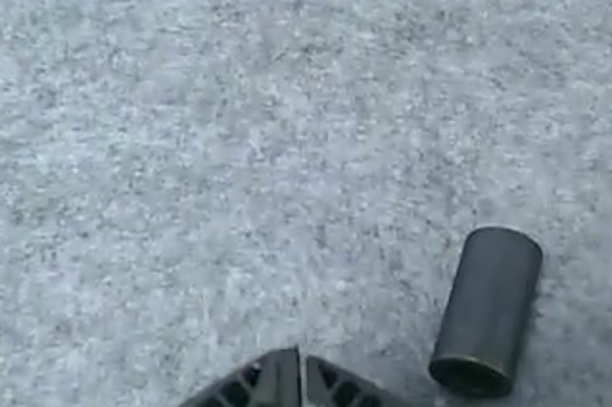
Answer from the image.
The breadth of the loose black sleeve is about 0.017 m.
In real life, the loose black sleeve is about 0.038 m long.
